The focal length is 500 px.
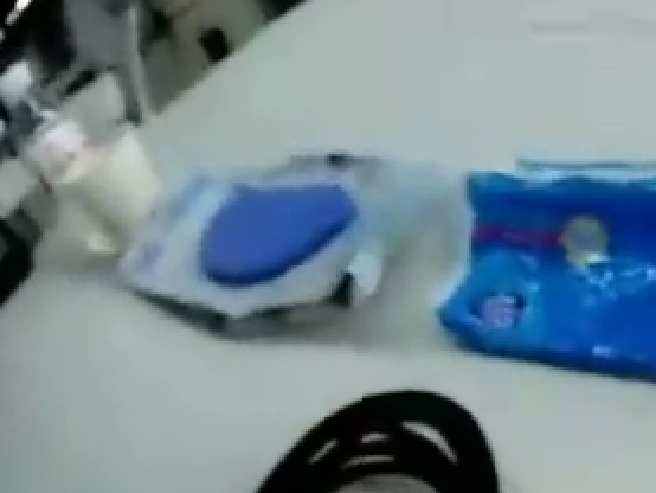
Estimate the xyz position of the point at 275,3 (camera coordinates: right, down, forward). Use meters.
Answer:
(-0.457, -1.726, 3.339)

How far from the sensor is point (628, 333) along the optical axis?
0.451 feet

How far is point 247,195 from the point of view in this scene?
1.049 feet

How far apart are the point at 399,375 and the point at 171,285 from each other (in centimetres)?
16.6

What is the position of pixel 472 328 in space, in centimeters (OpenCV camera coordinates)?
(5.0, 2.8, 16.8)

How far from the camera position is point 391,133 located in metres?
0.323

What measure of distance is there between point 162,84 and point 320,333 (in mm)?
4670

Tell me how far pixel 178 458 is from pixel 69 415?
0.117m

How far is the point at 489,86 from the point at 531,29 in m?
0.106

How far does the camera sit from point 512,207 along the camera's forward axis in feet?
0.569

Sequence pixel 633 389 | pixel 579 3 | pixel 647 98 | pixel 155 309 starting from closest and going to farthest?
pixel 633 389 < pixel 647 98 < pixel 155 309 < pixel 579 3

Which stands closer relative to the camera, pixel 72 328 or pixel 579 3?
pixel 72 328

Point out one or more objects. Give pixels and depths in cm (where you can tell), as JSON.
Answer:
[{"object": "cable", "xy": [368, 458]}, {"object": "packet", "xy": [640, 299], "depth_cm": 14.2}]

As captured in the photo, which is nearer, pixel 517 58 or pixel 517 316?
pixel 517 316

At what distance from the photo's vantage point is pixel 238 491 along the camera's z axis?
176 millimetres

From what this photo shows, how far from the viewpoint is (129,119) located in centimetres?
176.6

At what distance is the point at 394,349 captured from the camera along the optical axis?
19.1 centimetres

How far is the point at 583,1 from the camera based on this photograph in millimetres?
387
